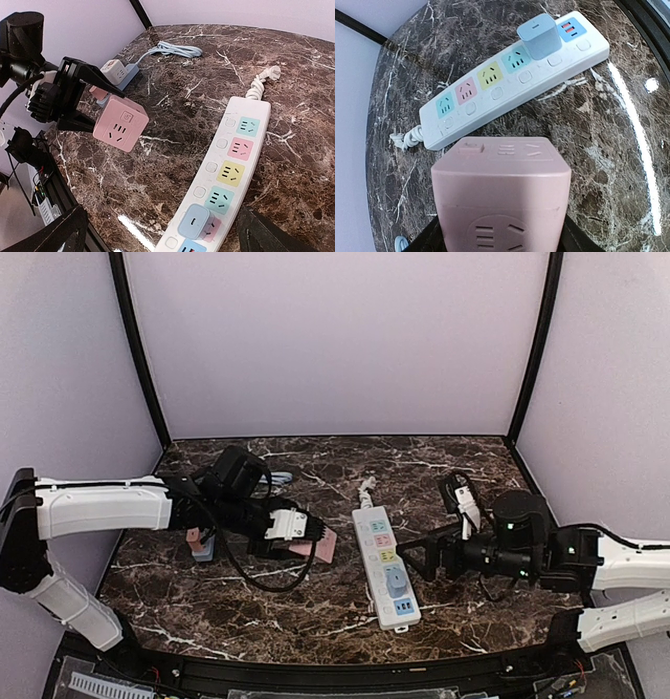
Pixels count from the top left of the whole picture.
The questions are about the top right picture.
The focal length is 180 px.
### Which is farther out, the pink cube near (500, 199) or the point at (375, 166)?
the point at (375, 166)

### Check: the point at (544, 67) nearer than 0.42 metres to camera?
yes

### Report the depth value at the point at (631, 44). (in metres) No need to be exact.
0.18 metres

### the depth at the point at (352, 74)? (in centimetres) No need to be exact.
48 centimetres

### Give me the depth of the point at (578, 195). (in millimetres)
182 millimetres

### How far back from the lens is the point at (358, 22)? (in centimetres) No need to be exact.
50 centimetres

